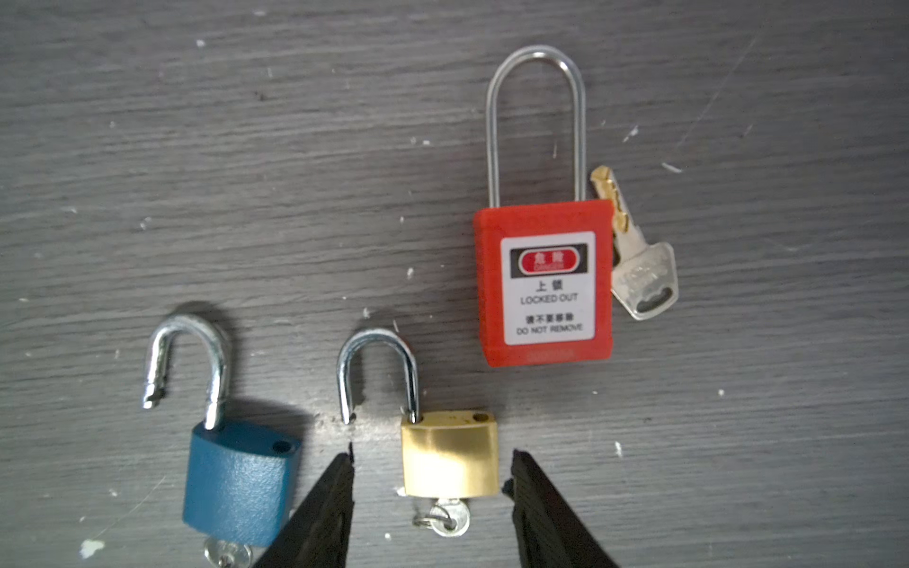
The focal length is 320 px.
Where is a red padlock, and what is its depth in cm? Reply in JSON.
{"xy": [544, 247], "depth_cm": 9.2}
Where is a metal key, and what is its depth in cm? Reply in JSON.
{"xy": [645, 279], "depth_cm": 11.2}
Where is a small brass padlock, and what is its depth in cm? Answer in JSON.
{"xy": [450, 440], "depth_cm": 11.4}
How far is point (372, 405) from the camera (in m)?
0.122
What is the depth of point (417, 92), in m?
0.105
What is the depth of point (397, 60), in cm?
10.4
